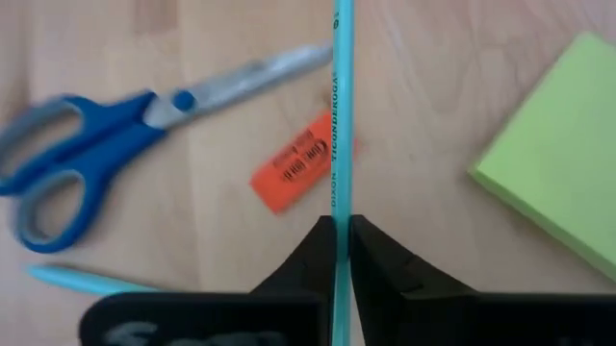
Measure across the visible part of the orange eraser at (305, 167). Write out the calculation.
Physical span ~ 2.1 cm
Edges: (286, 145), (317, 180)
Span in the image = sqrt((317 - 286)**2 + (180 - 145)**2) = 47 px
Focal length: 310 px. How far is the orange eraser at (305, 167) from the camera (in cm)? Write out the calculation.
Distance from the camera = focal length * physical span / span in the image = 310 * 2.1 / 47 = 13.9 cm
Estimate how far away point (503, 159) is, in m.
0.112
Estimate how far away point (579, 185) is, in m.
0.107
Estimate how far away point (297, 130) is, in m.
0.144
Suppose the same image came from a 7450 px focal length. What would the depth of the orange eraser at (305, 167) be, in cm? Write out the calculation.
Distance from the camera = focal length * physical span / span in the image = 7450 * 2.1 / 47 = 332.9 cm
